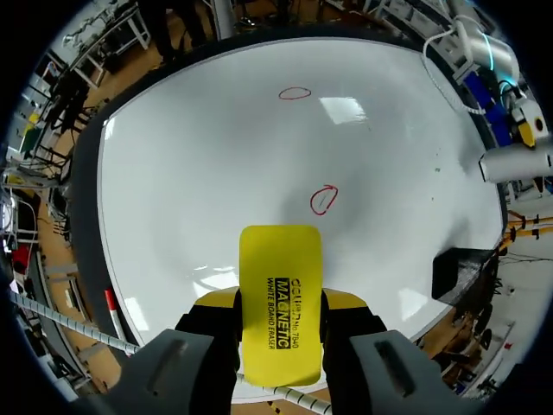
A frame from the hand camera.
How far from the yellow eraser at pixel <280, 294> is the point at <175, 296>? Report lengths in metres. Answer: 0.177 metres.
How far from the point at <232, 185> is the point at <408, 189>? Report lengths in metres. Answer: 0.233 metres.
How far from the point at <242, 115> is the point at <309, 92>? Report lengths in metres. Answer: 0.102 metres.
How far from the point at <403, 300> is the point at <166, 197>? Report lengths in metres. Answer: 0.351 metres.
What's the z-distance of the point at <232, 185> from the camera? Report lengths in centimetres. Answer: 20.3 centimetres.
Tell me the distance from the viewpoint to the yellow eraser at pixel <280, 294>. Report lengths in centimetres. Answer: 9.1 centimetres.
